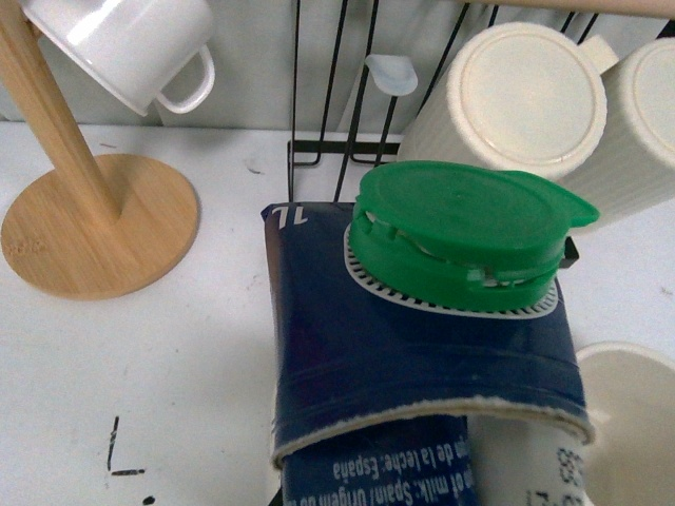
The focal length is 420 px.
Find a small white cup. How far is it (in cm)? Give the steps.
Pixel: (519, 104)
Edges: (435, 87), (606, 110)
Size in the image = sqrt((606 - 435)**2 + (110 - 87)**2) = 173 px
Actual size ~ 7.6 cm
Distance from the camera = focal length * actual size / size in the image = 420 * 7.6 / 173 = 18.5 cm
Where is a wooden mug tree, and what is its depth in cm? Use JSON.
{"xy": [107, 221], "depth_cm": 28.2}
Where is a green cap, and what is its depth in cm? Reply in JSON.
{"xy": [458, 236], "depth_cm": 7.9}
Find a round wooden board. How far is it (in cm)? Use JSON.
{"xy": [69, 257], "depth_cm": 27.0}
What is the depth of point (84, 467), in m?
0.218
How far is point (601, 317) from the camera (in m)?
0.312
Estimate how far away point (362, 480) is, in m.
0.060
